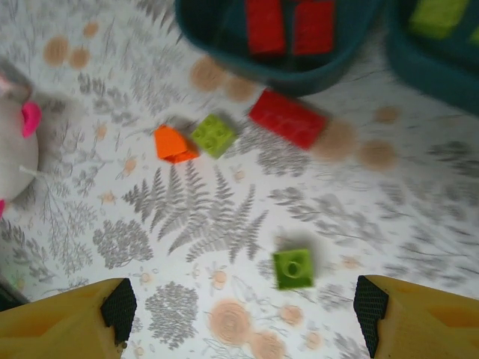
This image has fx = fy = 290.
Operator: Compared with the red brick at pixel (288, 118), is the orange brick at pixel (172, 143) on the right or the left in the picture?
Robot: left
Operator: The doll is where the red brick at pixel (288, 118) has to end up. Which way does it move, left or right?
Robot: left
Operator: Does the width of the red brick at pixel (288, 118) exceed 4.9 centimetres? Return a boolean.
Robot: false
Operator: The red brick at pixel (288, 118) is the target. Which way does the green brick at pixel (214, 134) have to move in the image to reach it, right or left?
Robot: right
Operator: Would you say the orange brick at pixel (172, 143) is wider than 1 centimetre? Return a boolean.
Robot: true
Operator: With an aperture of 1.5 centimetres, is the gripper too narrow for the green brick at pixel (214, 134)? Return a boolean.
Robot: true
